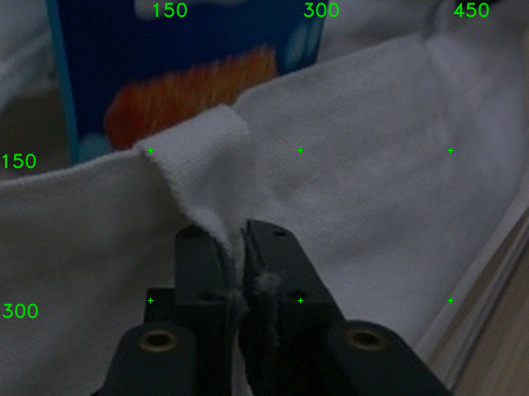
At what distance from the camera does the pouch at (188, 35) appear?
0.166 m
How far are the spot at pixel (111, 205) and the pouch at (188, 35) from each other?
0.085 m
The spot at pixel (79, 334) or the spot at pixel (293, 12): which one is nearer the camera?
The spot at pixel (79, 334)
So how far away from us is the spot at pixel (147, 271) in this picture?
0.123 m
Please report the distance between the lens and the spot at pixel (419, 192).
0.184 m
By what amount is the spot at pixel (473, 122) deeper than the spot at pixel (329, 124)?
0.047 m
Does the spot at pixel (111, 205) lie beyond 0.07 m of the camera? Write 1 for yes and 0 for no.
1
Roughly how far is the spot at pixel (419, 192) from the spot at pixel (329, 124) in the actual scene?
0.045 m
